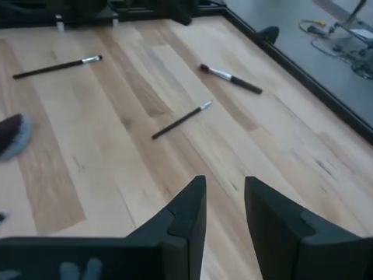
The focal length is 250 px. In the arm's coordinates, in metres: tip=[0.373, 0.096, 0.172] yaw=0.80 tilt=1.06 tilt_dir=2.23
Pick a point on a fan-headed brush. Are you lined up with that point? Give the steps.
Fan-headed brush: pixel (2, 132)
Where the gripper would land if lowered straight down: (166, 278)
Gap right in the image ≈ -0.214 m
Gap up in the image ≈ 0.147 m
Image right, in the arm's axes = (cos(yaw), sin(yaw)) = (cos(0.80), sin(0.80)) = (0.697, 0.717)
Image up, in the arm's axes = (-sin(yaw), cos(yaw)) = (-0.717, 0.697)
Move = gap right · image right + gap up · image up = -0.214 · (0.697, 0.717) + 0.147 · (-0.717, 0.697) = (-0.255, -0.051) m
Target = tip + move = (0.373, 0.096) + (-0.255, -0.051) = (0.118, 0.045) m
Distance to move = √((-0.255)² + (-0.051)²) = 0.260 m
Lined up (within 0.02 m)? 0.260 ≥ 0.02, so no
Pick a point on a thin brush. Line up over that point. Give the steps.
Thin brush: pixel (57, 68)
Where the gripper would land if lowered straight down: (166, 278)
Gap right in the image ≈ -0.207 m
Gap up in the image ≈ 0.302 m
Image right, in the arm's axes = (cos(yaw), sin(yaw)) = (cos(0.80), sin(0.80)) = (0.697, 0.717)
Image up, in the arm's axes = (-sin(yaw), cos(yaw)) = (-0.717, 0.697)
Move = gap right · image right + gap up · image up = -0.207 · (0.697, 0.717) + 0.302 · (-0.717, 0.697) = (-0.361, 0.062) m
Target = tip + move = (0.373, 0.096) + (-0.361, 0.062) = (0.012, 0.158) m
Distance to move = √((-0.361)² + 0.062²) = 0.366 m
Already lined up (within 0.02 m)? 0.366 ≥ 0.02, so no
